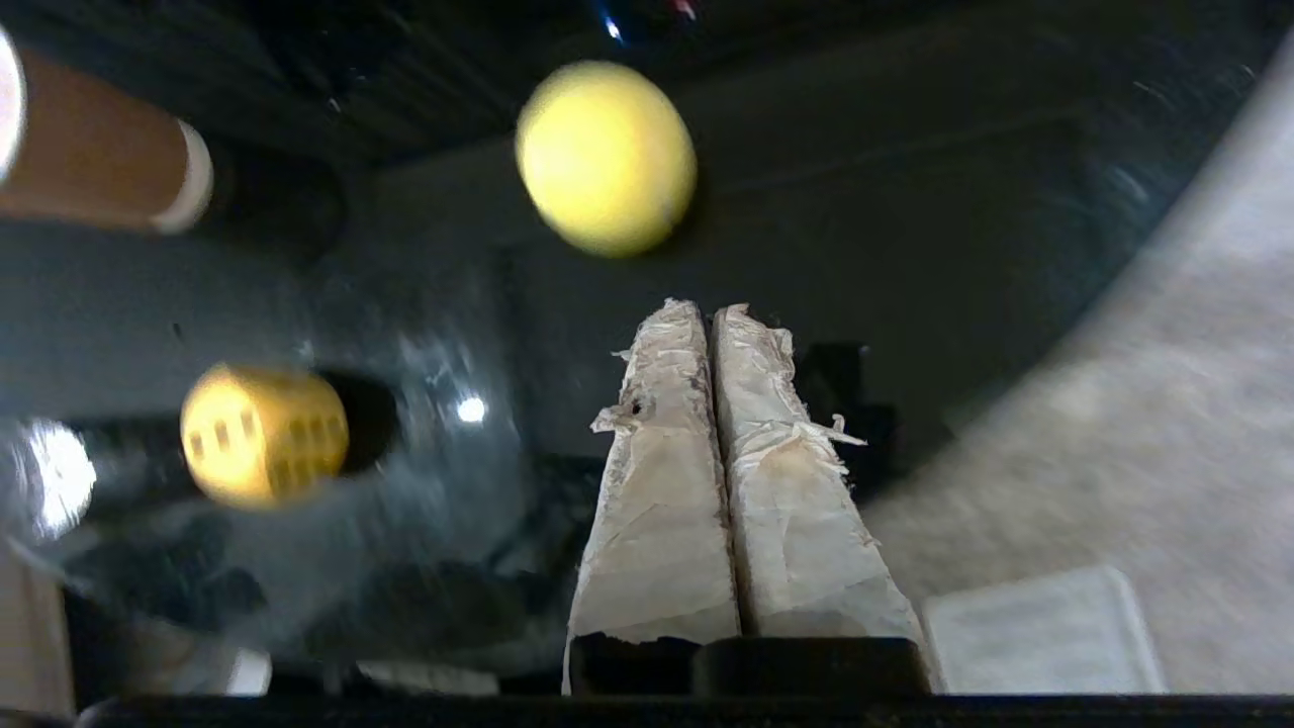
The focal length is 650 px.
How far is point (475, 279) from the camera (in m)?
0.314
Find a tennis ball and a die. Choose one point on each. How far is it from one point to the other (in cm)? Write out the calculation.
Tennis ball: pixel (606, 157), depth ~ 23.1 cm
Die: pixel (265, 432), depth ~ 28.1 cm
Difference in the image plane ~ 18.2 cm
Depth difference = 28.1 - 23.1 = 5.0 cm
Total distance = sqrt(difference in the image plane**2 + depth difference**2) = sqrt(18.2**2 + 5.0**2) = 18.9 cm
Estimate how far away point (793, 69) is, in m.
0.276
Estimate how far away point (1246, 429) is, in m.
0.231
